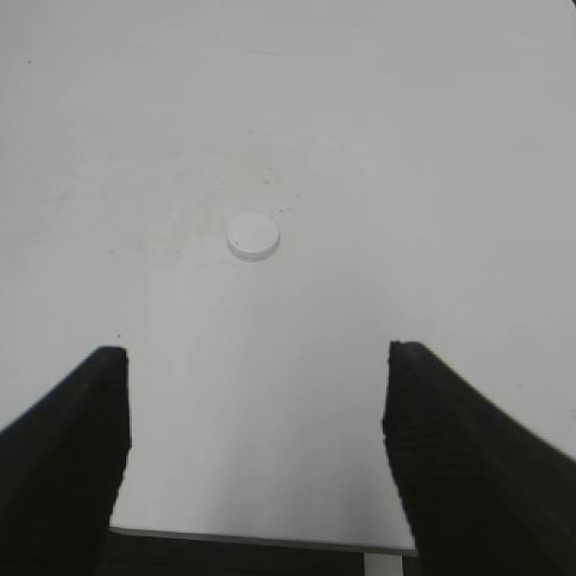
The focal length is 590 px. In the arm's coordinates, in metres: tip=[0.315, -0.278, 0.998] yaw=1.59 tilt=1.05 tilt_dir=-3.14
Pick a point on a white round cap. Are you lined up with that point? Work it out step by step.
White round cap: pixel (253, 234)
Where the gripper would land if it went straight down: (244, 573)
Error right in the picture: about 0.007 m
Error up in the picture: about 0.225 m
Picture right, in the arm's axes = (cos(yaw), sin(yaw)) = (cos(1.59), sin(1.59)) = (-0.019, 1.000)
Picture up, in the arm's axes = (-sin(yaw), cos(yaw)) = (-1.000, -0.019)
Move = error right * picture right + error up * picture up = 0.007 * (-0.019, 1.000) + 0.225 * (-1.000, -0.019) = (-0.225, 0.003) m
Goal = tip + move = (0.315, -0.278) + (-0.225, 0.003) = (0.090, -0.275) m
Length of the move = sqrt((-0.225)^2 + 0.003^2) = 0.225 m
Lined up (within 0.02 m)? 0.225 >= 0.02, so no
